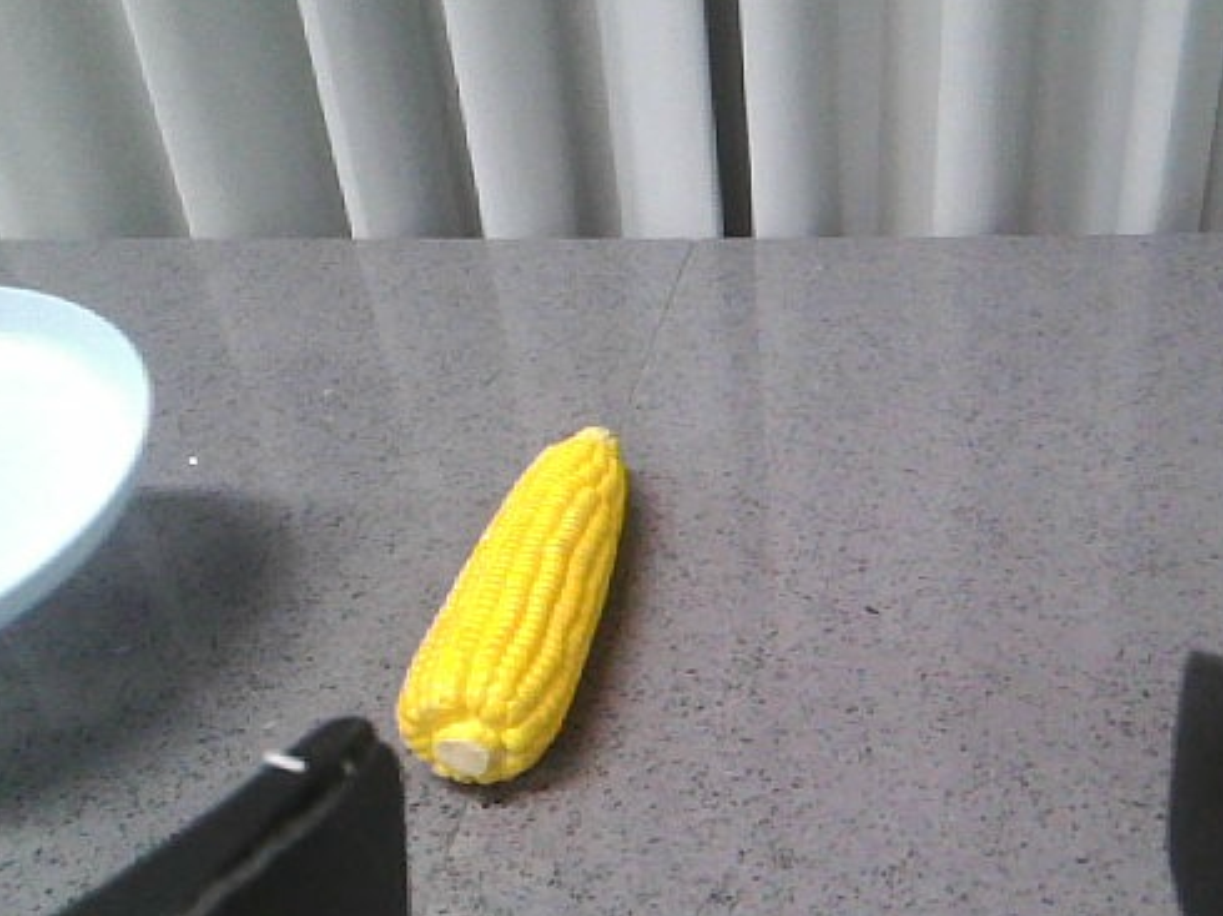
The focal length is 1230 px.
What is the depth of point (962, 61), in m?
0.705
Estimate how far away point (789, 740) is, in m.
0.401
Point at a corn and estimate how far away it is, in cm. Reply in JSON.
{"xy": [492, 677], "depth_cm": 36.9}
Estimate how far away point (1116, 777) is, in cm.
38.2
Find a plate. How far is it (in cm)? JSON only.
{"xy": [66, 390], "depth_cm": 44.2}
